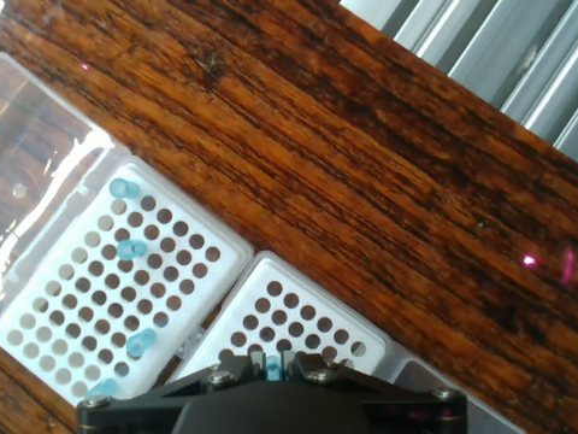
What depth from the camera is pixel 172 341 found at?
0.278m

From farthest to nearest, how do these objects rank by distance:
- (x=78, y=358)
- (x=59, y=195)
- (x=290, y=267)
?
1. (x=59, y=195)
2. (x=290, y=267)
3. (x=78, y=358)

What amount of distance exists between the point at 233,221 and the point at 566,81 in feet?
0.728

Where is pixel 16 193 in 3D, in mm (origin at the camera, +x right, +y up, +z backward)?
(-165, 14, -329)

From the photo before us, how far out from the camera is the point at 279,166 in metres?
0.334

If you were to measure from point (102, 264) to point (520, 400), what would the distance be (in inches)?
10.14

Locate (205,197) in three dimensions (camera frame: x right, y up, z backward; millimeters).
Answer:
(-52, 12, -333)

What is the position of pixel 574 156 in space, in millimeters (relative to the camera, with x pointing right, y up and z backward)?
(175, 37, -336)

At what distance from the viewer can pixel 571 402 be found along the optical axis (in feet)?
1.098

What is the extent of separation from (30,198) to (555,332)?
329 mm

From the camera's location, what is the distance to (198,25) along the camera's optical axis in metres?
0.333

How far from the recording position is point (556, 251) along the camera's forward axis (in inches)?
13.19

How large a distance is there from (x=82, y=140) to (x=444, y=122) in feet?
0.726

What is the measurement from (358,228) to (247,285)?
89 mm

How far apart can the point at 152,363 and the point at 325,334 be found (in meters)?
0.089

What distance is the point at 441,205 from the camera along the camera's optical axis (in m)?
0.334

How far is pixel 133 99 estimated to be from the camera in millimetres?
333

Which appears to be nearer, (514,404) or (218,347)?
(218,347)

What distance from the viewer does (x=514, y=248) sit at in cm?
33.5

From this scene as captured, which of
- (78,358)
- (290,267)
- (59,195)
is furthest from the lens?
(59,195)

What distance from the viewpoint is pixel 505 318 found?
33.4 cm

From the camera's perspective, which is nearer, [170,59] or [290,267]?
[290,267]
